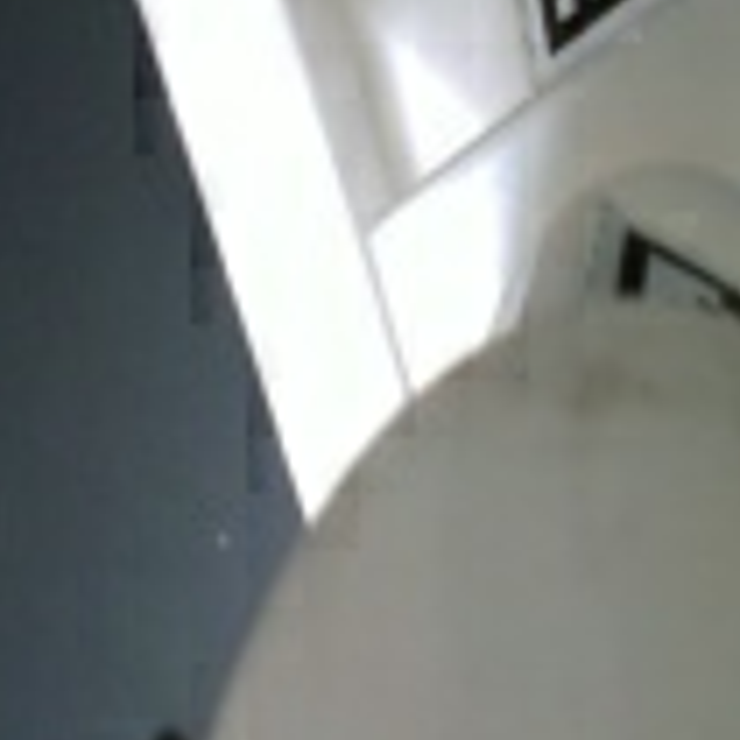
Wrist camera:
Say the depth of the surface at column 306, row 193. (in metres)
Roughly 0.171 metres.

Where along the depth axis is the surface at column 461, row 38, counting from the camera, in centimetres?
Roughly 17.5 centimetres.

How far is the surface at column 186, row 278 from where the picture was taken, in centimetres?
Roughly 21.3 centimetres.

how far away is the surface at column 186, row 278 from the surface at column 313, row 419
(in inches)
Roughly 1.8 inches.

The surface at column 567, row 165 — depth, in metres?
Roughly 0.127 metres.

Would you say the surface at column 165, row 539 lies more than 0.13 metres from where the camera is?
Yes.

